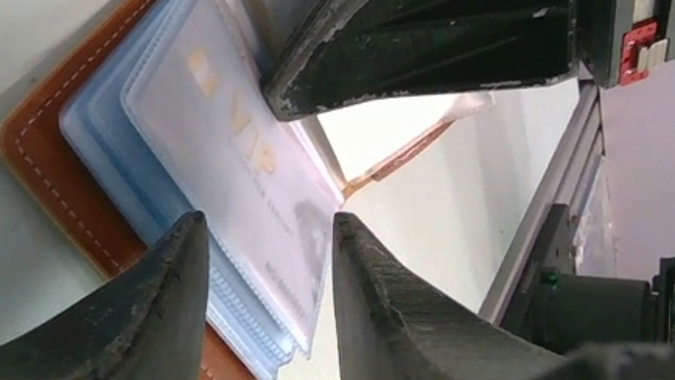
The white credit card seen at 241,168 — how far ahead of the fingertips along the approach axis? -> 2.2 centimeters.
In this picture, the card holder seen at 36,151 is left of the gripper or right? -> Left.
L/R offset to the white credit card seen at 241,168 from the tips? -> 0.7 centimeters to the left.
Tell me how far into the scene the card holder seen at 36,151 sits, measured from the camera. -> 12.8 centimeters.
